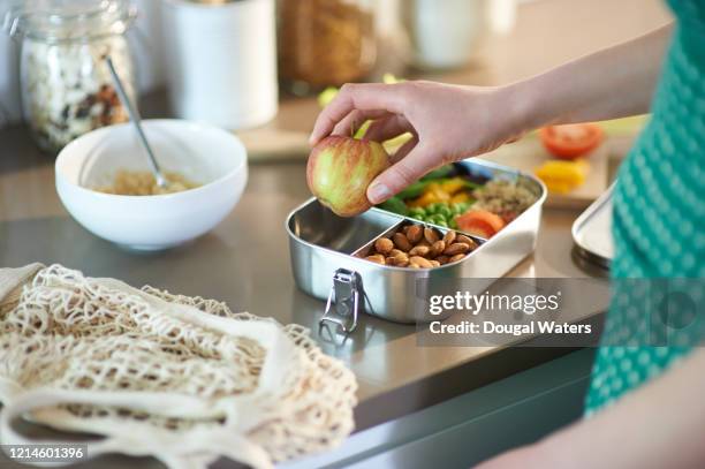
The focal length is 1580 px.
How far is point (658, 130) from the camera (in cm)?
113.8
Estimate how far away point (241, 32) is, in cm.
161.7
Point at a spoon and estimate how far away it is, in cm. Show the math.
Position in the image: (136, 125)
Endpoints: (107, 58), (164, 187)
Size in the image = √((164 - 107)² + (187 - 58)²) = 141 px
True size ≈ 13.3 cm
Depth = focal length · true size / size in the image = 1580 · 13.3 / 141 = 149.0 cm
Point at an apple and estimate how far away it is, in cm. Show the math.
Position in the image: (345, 172)
Endpoints: (324, 204), (365, 141)
Size in the image = √((365 - 324)² + (204 - 141)²) = 75 px
True size ≈ 6.4 cm
Depth = focal length · true size / size in the image = 1580 · 6.4 / 75 = 134.8 cm
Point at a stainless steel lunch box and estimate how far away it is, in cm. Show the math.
Position in the image: (385, 281)
Endpoints: (293, 270), (537, 228)
Size in the image = √((537 - 293)² + (270 - 228)²) = 248 px
True size ≈ 21.2 cm
Depth = focal length · true size / size in the image = 1580 · 21.2 / 248 = 135.1 cm
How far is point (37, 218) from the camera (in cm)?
150.1
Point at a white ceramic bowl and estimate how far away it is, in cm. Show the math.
Position in the image: (160, 210)
Endpoints: (57, 189), (245, 173)
Size in the image = √((245 - 57)² + (189 - 173)²) = 189 px
True size ≈ 17.2 cm
Depth = focal length · true size / size in the image = 1580 · 17.2 / 189 = 143.8 cm
